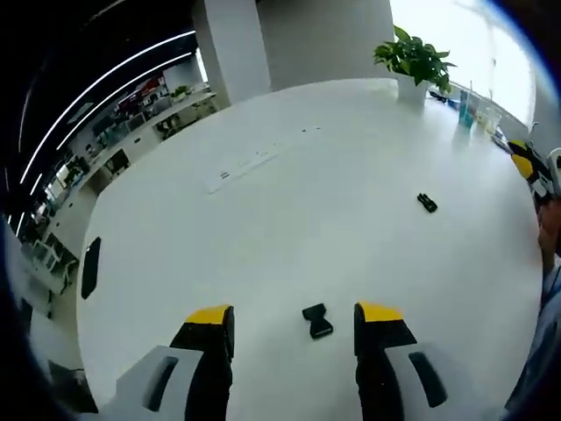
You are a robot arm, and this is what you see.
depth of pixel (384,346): 0.060 m
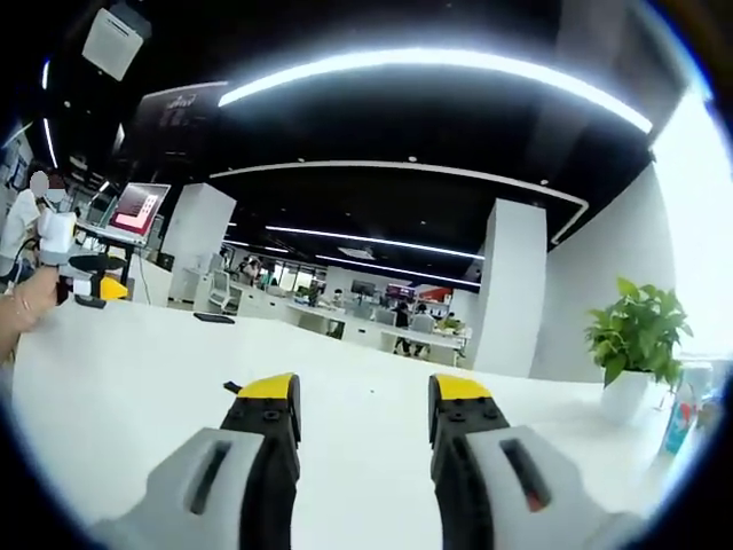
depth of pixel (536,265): 2.542 m
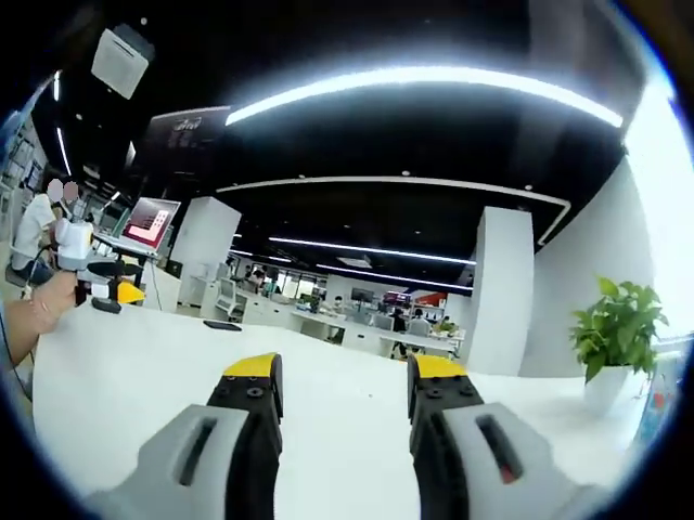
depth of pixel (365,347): 2.474 m
